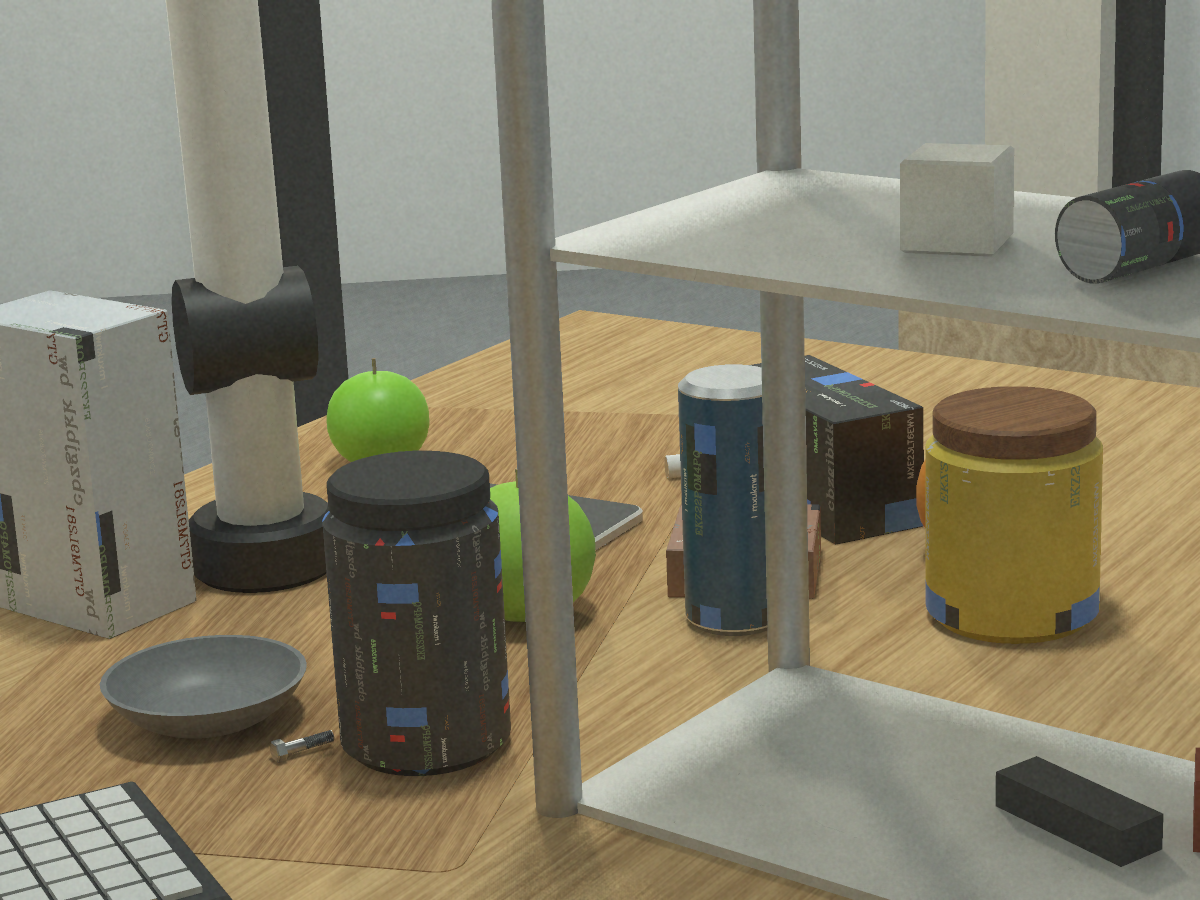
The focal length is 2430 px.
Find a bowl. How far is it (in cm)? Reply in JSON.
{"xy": [204, 684], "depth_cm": 121.7}
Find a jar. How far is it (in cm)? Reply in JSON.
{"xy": [417, 612], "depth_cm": 108.7}
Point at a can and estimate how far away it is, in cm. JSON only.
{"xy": [723, 499], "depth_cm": 123.8}
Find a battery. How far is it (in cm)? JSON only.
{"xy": [1130, 227], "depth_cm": 89.0}
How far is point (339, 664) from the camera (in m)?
1.118
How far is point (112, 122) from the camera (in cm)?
468.9
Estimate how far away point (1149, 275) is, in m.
0.913
